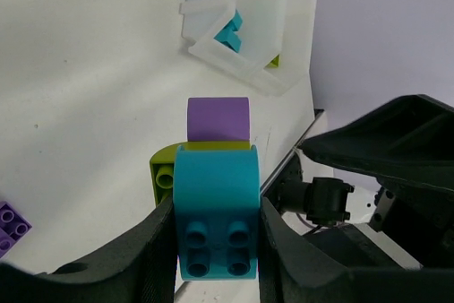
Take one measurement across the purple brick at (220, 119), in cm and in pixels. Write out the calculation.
Actual size ≈ 3.0 cm
Edges: (187, 119), (249, 119)
Size in pixels = 249 - 187 = 62 px
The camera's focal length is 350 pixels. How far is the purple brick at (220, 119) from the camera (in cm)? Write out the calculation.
Depth = focal length * actual size / size in pixels = 350 * 3.0 / 62 = 16.9 cm
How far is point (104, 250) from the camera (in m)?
0.09
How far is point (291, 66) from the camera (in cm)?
59.5
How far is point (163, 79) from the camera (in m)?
0.42
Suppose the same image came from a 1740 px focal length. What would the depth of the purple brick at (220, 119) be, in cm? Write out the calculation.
Depth = focal length * actual size / size in pixels = 1740 * 3.0 / 62 = 84.2 cm
